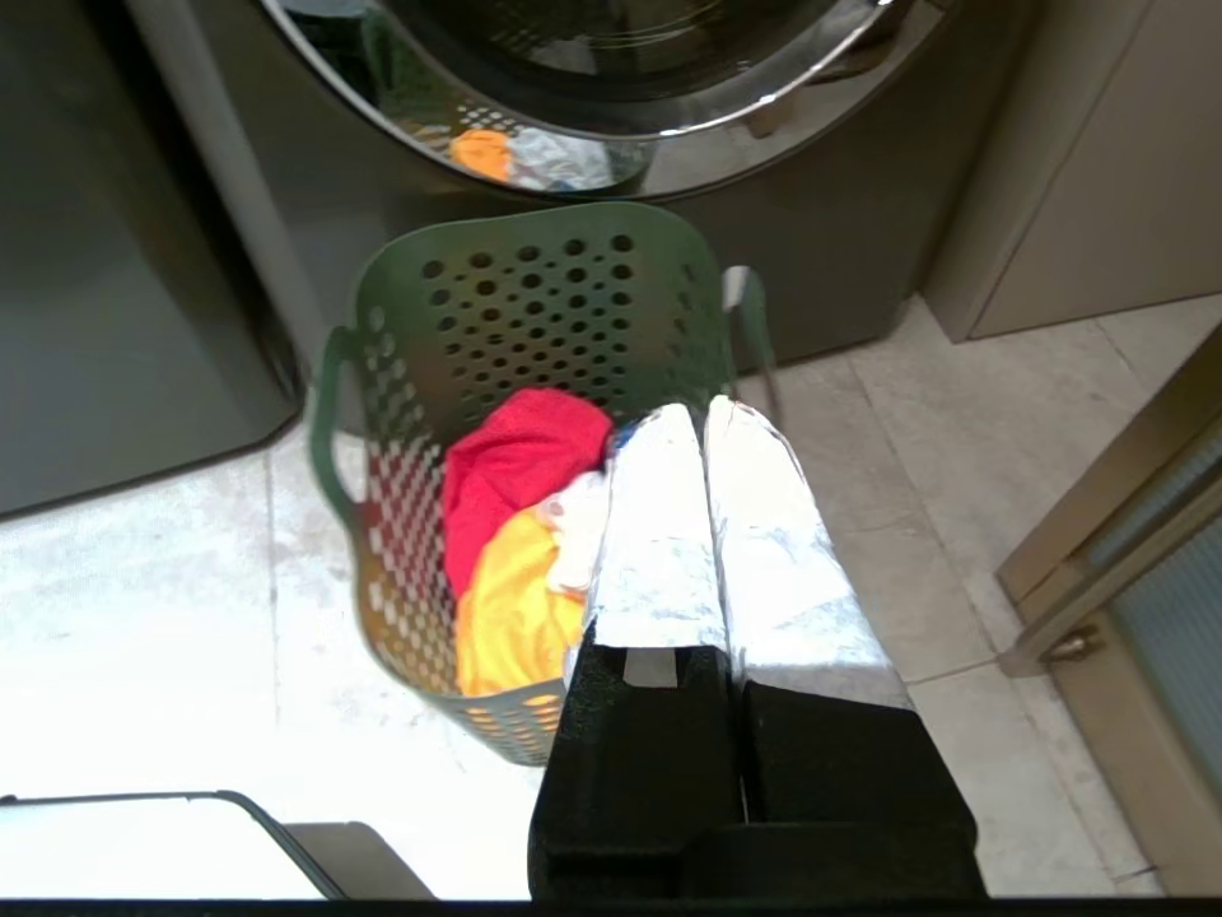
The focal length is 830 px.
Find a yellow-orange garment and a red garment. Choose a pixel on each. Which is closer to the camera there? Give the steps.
Yellow-orange garment: at (518, 619), depth ≈ 68.5 cm
Red garment: at (535, 443), depth ≈ 77.4 cm
Comparison: 68.5 < 77.4
Answer: yellow-orange garment
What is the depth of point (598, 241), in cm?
68.1
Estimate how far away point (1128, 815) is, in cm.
69.3
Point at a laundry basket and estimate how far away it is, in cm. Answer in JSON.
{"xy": [563, 297], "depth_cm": 72.2}
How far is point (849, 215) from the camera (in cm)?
77.4
